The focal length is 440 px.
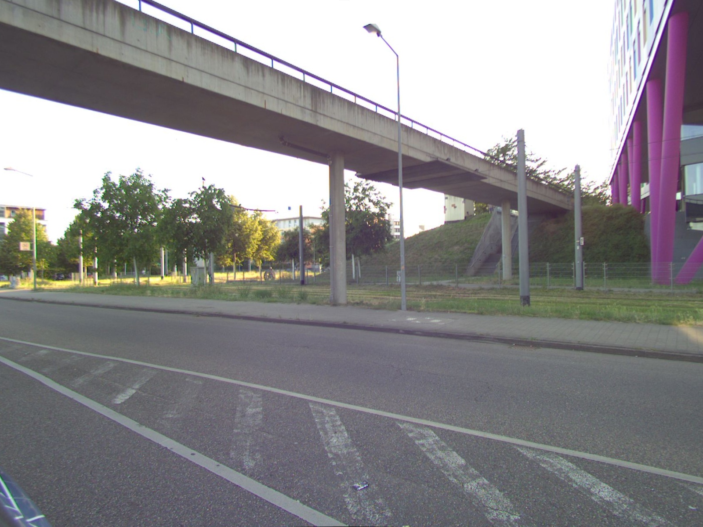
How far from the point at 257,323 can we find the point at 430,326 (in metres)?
5.31

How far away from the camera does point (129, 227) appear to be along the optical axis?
30065mm

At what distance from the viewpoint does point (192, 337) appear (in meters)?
9.84

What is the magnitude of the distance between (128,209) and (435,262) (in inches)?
998

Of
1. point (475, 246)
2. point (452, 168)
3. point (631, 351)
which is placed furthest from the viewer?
point (475, 246)

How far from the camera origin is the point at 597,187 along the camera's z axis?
68460 mm

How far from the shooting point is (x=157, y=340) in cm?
946

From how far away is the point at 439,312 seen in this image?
13.6 m

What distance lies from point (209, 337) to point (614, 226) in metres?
33.7

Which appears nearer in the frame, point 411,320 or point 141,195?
point 411,320

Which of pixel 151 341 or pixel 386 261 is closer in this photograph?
pixel 151 341

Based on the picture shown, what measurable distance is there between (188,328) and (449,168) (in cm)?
1405

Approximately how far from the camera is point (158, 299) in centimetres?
2133

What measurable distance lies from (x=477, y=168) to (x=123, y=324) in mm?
18760

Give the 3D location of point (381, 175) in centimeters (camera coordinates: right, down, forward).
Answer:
(148, -418, 2143)

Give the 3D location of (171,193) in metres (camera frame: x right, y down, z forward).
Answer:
(-12.77, -4.79, 30.87)

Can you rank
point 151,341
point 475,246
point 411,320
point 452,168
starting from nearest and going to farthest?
1. point 151,341
2. point 411,320
3. point 452,168
4. point 475,246

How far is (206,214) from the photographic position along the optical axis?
23.1 metres

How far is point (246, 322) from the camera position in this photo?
13.5 metres

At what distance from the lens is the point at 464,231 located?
4345 centimetres

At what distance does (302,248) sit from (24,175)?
20.7m

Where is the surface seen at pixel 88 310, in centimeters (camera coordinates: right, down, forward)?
(-1065, 185, 1762)

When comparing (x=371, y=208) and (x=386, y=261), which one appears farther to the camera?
(x=386, y=261)
